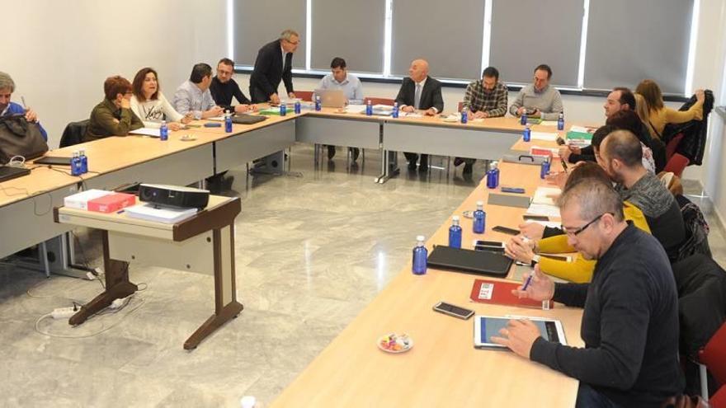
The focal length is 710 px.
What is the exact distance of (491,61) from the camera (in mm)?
9164

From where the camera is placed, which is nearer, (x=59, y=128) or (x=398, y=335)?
(x=398, y=335)

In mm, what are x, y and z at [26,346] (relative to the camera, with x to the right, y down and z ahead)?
(-1773, 753, 3748)

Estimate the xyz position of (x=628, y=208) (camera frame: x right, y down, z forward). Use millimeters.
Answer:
(1092, 20, 2926)

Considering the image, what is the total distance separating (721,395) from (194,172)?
4691 millimetres

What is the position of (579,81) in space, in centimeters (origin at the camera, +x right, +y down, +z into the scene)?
(270, -154, 888)

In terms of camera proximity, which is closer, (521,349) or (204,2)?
(521,349)

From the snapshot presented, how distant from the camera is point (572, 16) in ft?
28.6

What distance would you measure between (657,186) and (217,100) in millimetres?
5701

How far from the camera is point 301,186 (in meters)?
7.38

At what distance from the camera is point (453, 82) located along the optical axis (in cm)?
930

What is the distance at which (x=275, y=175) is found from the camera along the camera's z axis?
7816 mm

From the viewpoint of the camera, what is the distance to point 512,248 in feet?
10.2

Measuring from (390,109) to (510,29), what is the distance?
2289 millimetres

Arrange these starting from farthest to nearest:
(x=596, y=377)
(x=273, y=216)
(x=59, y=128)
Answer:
(x=59, y=128) → (x=273, y=216) → (x=596, y=377)

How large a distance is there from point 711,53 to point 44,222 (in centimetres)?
726

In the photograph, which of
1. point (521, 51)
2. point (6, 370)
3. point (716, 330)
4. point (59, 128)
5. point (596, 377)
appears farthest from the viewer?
point (521, 51)

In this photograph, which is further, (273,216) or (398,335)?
(273,216)

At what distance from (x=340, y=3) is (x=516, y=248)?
286 inches

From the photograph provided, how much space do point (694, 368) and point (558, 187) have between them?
1.97 meters

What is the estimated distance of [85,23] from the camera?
25.0ft

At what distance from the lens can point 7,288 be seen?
4496 millimetres

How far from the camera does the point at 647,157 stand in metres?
4.39
